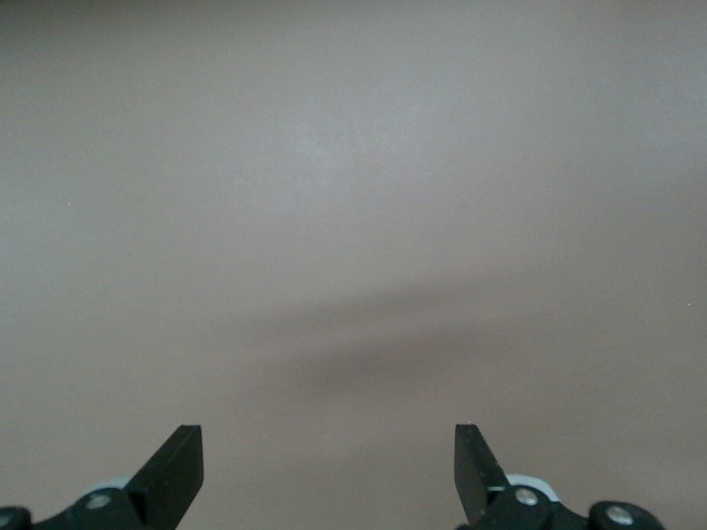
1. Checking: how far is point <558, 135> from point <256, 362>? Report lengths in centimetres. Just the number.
50.1
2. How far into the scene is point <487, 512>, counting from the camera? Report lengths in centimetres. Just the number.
10.0
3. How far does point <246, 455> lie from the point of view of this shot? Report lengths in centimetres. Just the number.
61.0
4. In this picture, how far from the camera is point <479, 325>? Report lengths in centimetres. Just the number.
58.3
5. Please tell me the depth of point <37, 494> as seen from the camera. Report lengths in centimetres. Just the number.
61.8
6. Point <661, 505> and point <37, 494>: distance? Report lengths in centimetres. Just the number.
90.7
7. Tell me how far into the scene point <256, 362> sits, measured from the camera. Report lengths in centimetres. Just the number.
59.1
